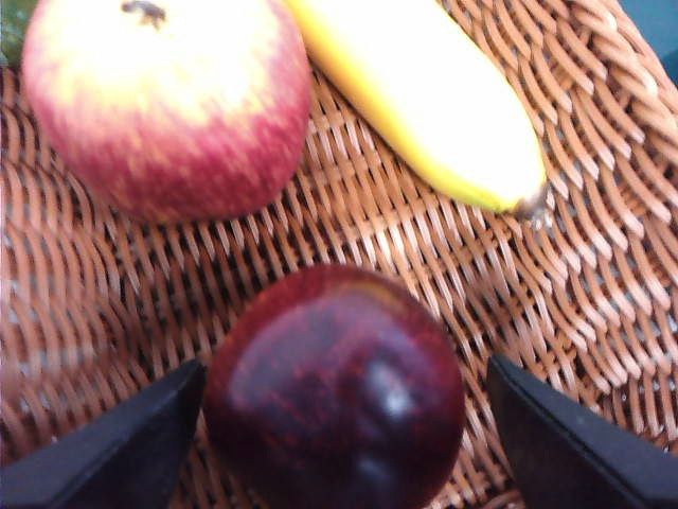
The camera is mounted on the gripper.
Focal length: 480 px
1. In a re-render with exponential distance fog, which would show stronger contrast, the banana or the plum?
the plum
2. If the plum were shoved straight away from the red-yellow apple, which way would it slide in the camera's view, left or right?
right
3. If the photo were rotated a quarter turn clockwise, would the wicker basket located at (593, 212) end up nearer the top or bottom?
bottom
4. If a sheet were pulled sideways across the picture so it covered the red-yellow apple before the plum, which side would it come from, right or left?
left
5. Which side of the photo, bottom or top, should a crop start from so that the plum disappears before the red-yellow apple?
bottom
